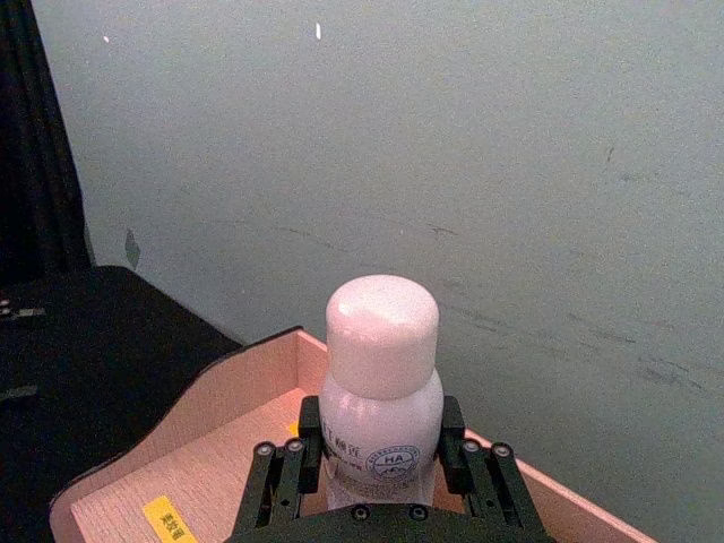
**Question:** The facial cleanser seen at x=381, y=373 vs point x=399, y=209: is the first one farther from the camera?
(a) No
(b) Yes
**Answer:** (a)

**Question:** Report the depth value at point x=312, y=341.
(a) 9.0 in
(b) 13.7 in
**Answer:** (b)

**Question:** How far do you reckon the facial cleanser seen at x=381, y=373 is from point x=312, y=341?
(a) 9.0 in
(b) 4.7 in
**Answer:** (a)

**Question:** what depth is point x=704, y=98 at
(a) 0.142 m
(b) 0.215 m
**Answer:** (b)

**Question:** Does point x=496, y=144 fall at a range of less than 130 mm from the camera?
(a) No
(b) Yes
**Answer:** (a)

